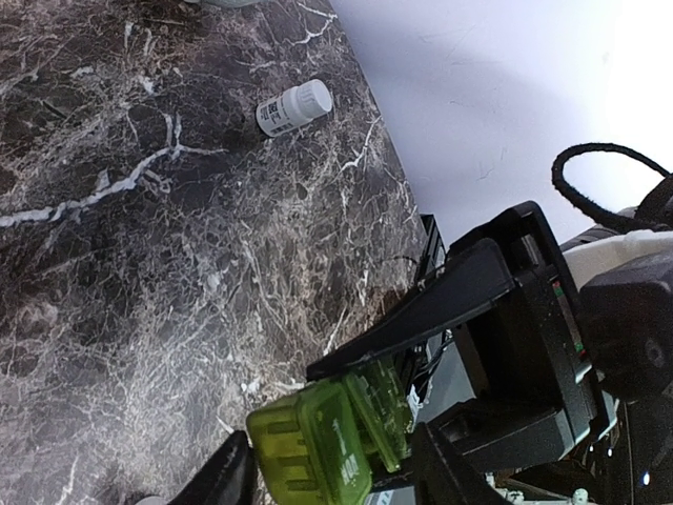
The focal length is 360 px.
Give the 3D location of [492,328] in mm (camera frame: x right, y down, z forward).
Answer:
(71, 32, 142)

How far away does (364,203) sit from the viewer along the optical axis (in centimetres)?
43.7

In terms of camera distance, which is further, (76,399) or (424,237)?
(424,237)

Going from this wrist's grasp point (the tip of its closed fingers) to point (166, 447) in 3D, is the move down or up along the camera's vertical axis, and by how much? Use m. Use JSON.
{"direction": "down", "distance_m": 0.058}

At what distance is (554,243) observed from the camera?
0.115m

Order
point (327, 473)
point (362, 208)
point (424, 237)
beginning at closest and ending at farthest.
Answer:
point (327, 473) < point (362, 208) < point (424, 237)

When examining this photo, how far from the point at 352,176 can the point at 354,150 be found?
0.040 meters

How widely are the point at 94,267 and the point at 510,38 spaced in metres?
0.605

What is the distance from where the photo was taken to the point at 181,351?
19.8 centimetres

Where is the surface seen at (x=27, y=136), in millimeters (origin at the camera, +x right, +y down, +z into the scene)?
(-149, -59, 130)

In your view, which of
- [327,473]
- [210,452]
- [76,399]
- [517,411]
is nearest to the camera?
[327,473]

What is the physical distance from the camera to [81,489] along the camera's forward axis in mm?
125

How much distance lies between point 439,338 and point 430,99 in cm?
40.5

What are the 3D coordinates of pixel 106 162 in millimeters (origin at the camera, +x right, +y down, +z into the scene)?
(-123, -51, 171)

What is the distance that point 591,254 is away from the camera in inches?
4.50

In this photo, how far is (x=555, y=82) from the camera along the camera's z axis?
0.461m

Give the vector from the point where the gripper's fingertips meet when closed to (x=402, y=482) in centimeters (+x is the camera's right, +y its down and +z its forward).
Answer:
(2.3, 2.5, 1.3)

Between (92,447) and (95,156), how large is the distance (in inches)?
6.05

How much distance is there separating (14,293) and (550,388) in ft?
0.737

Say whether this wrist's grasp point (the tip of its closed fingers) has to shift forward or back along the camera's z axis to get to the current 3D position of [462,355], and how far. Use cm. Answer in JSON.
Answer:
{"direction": "forward", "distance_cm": 7.4}

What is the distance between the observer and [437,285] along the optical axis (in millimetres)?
117

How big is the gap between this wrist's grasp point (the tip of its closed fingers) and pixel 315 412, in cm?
1.1

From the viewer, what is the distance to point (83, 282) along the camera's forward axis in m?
0.153

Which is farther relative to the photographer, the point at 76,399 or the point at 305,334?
the point at 305,334

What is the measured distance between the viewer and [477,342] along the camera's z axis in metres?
0.150

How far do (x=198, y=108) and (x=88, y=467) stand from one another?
0.235m

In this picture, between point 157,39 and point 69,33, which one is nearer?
point 69,33
